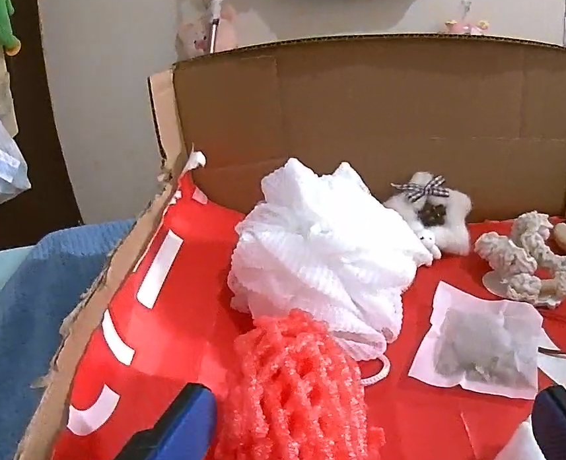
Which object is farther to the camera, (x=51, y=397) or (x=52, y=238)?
(x=52, y=238)

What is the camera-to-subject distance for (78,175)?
1.429 metres

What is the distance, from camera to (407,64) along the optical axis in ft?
0.769

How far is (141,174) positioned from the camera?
139.3 cm

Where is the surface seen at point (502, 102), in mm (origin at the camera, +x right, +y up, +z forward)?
(143, 91, 238)

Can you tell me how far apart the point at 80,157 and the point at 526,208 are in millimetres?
1499

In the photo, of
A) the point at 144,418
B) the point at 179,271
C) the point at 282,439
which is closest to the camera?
the point at 282,439

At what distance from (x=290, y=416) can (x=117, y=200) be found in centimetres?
150.2

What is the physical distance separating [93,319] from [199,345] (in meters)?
0.057

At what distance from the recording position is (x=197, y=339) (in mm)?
188

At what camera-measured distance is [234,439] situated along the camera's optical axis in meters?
0.107

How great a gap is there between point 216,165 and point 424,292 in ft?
0.519

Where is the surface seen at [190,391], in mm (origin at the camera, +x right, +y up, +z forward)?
(-27, -44, 106)

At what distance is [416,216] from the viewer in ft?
0.822

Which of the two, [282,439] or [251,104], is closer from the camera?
[282,439]

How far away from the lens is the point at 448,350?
16.6cm

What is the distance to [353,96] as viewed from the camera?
248mm

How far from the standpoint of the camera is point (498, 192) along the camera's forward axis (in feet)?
0.878

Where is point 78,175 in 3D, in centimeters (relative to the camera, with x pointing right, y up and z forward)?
(-79.8, 22.2, 143.2)

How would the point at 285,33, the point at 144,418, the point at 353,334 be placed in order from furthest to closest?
1. the point at 285,33
2. the point at 353,334
3. the point at 144,418

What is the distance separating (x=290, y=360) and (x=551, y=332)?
0.485 ft

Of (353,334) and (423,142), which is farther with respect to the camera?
(423,142)

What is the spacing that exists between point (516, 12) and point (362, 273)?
1.214m
